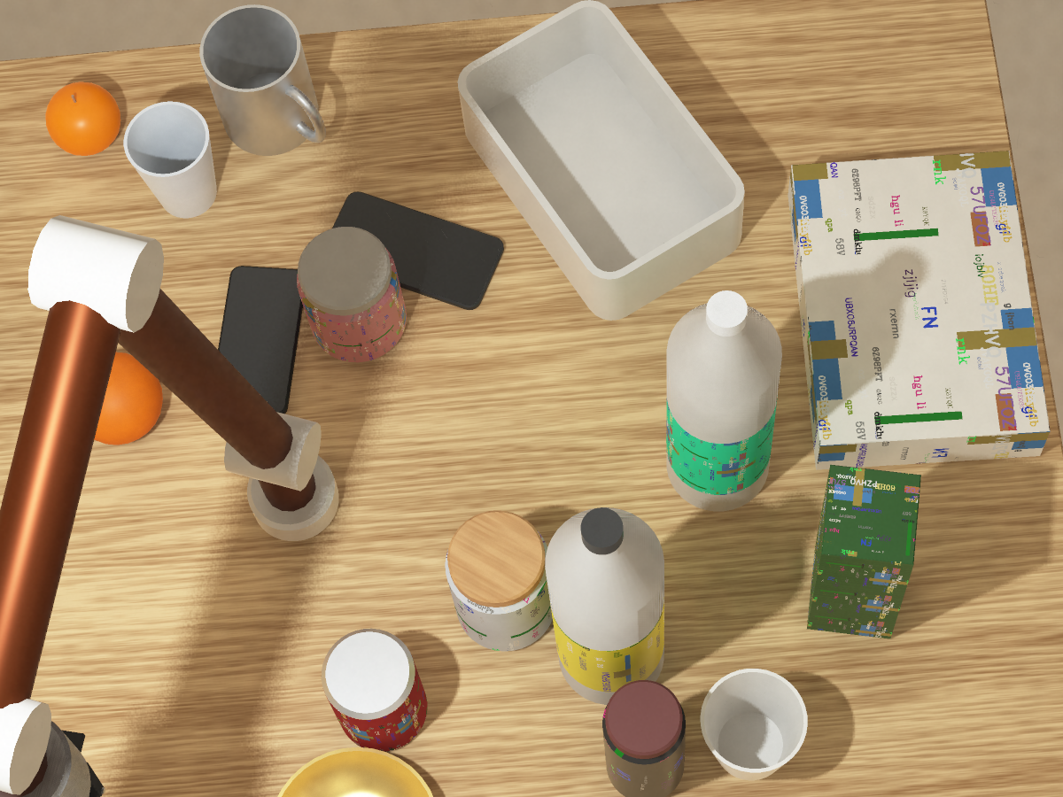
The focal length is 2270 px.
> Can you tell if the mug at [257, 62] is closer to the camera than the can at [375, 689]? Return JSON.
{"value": false}
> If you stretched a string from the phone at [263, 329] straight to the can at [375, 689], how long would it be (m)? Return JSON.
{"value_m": 0.39}
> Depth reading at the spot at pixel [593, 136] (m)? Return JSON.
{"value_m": 2.08}
